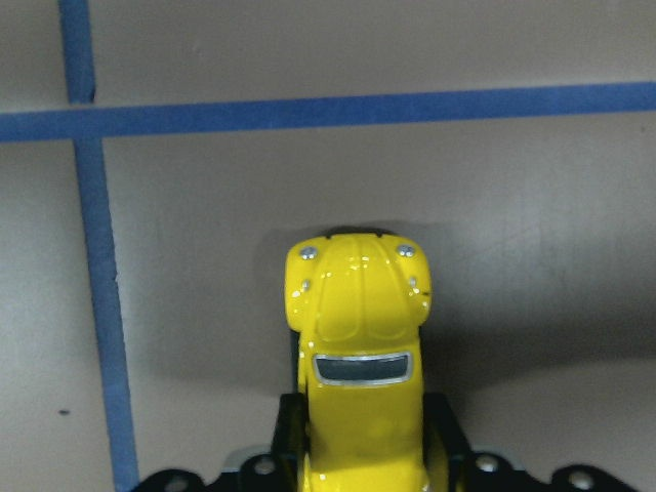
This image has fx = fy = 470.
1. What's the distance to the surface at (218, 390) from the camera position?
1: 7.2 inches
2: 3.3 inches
1
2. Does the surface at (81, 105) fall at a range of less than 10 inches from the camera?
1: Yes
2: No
1
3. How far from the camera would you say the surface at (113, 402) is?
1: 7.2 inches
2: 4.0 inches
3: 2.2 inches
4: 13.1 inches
1
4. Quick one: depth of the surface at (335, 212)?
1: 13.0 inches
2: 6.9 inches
2
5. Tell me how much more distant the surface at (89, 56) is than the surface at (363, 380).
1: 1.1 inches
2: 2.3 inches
1
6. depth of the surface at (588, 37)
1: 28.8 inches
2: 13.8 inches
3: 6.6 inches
3
